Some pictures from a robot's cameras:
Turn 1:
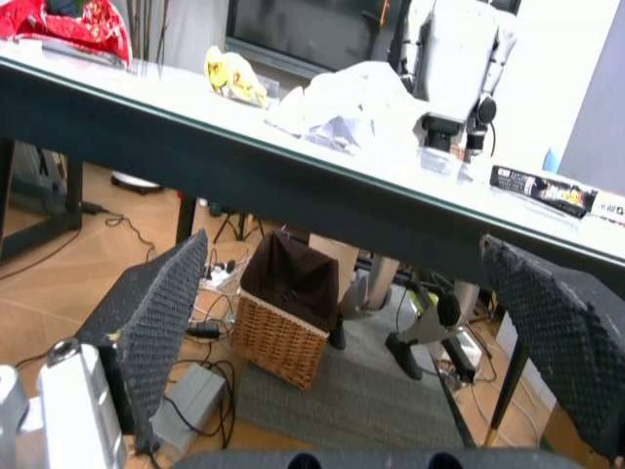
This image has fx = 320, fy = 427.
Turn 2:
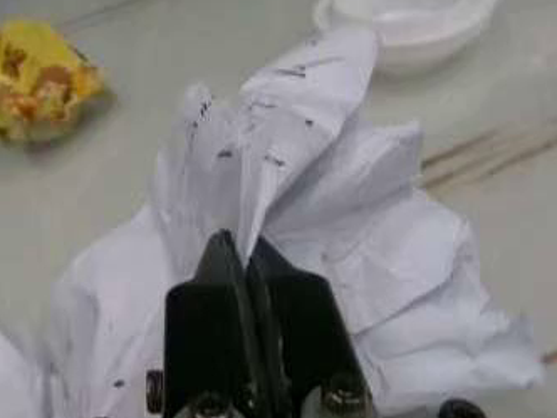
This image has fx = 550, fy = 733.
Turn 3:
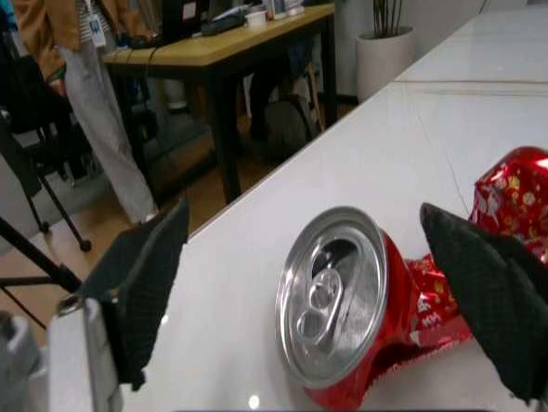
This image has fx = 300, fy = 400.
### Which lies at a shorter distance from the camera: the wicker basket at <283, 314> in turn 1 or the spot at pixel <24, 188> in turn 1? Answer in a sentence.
Comparing the wicker basket at <283, 314> in turn 1 and the spot at pixel <24, 188> in turn 1, the smaller distance from the camera belongs to the wicker basket at <283, 314> in turn 1.

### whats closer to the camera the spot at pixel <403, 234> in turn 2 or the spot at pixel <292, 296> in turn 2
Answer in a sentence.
Of the spot at pixel <403, 234> in turn 2 and the spot at pixel <292, 296> in turn 2, the shallower in depth is the spot at pixel <292, 296> in turn 2.

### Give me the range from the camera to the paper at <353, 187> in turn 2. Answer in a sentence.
As far as I can tell, the paper at <353, 187> in turn 2 is 6.5 inches from the camera.

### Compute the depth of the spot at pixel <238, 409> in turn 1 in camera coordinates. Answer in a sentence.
The camera sees the spot at pixel <238, 409> in turn 1 at a depth of 40.9 inches.

